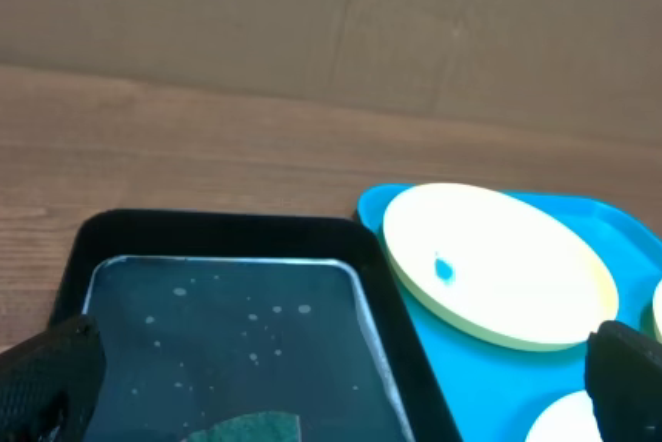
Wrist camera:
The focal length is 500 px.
With pixel columns counted from the left edge, is the centre column minus the pale plate at pixel (x=493, y=264)'s column negative or positive?

Negative

If the image centre were the origin and the x-axis pointed left, would the pale plate at pixel (x=493, y=264)'s x value be positive or negative?

Negative

